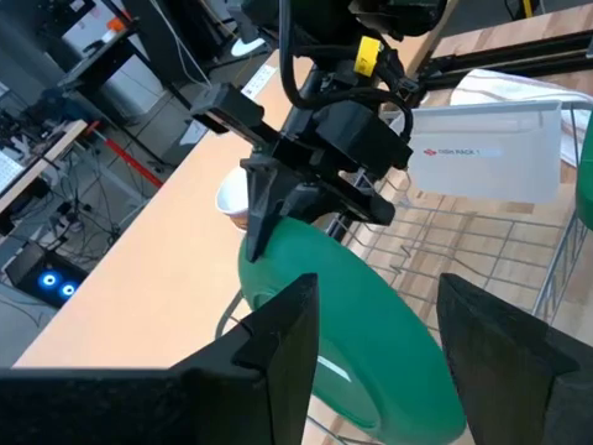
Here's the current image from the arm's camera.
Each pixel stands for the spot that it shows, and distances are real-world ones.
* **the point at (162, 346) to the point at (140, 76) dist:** 3921 mm.
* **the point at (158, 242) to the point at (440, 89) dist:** 767 mm.
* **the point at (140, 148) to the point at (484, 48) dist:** 3488 mm.
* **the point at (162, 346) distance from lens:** 761 mm.
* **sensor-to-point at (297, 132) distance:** 292 mm.
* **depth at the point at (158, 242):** 1060 mm.
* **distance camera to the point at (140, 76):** 4071 mm.
